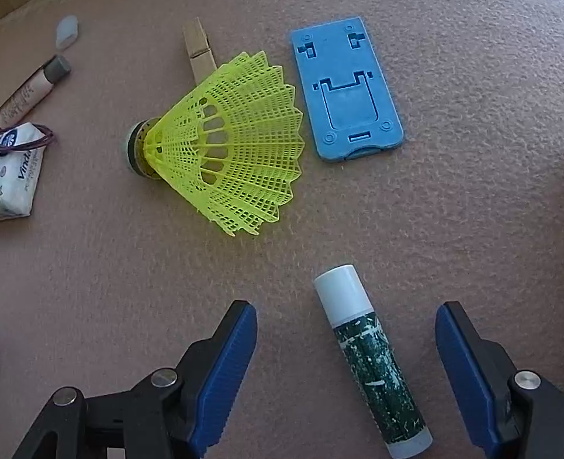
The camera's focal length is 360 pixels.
The z-distance from the camera to the point at (x=381, y=161) is 5.5 inches.
Of the point at (x=66, y=214) and the point at (x=254, y=451), the lower depth value goes to the point at (x=254, y=451).
The point at (x=366, y=140) lies at roughly 5.4 inches from the camera.
